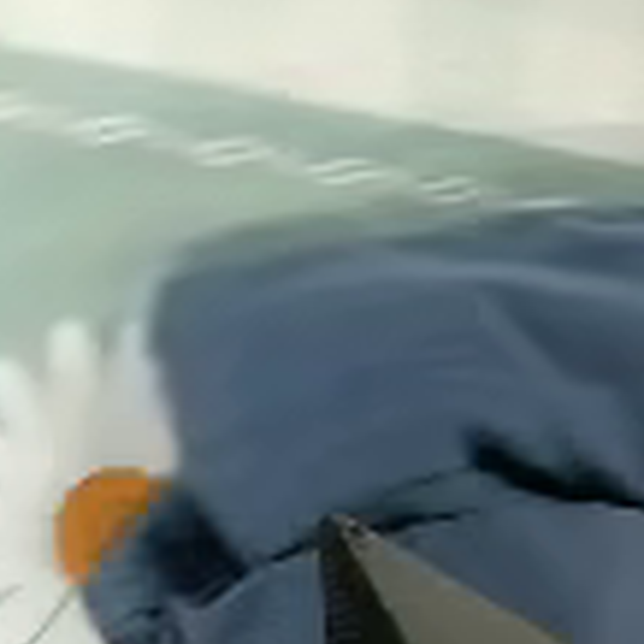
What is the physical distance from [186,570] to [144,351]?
61 mm

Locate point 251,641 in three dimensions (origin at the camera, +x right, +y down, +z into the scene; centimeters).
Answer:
(-1.9, 8.8, 39.1)

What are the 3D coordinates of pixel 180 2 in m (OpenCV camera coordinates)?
(-0.040, -0.090, 0.400)

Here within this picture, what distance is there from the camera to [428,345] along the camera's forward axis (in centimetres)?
42.2

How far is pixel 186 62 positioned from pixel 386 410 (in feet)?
0.377

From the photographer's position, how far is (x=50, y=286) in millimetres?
378

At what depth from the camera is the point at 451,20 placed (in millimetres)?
433

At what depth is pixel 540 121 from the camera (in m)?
0.443

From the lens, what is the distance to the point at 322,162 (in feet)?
1.355

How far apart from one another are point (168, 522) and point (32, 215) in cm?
9.1

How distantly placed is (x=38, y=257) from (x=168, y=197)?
4.1cm

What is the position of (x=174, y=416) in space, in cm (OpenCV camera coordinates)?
(-4.0, 2.6, 38.8)

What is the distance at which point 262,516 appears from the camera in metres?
0.395

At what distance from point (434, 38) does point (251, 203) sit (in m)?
0.078

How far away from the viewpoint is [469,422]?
16.75 inches

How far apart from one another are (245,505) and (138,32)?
0.443ft

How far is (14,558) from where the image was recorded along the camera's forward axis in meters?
0.368

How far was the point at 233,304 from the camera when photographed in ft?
1.307
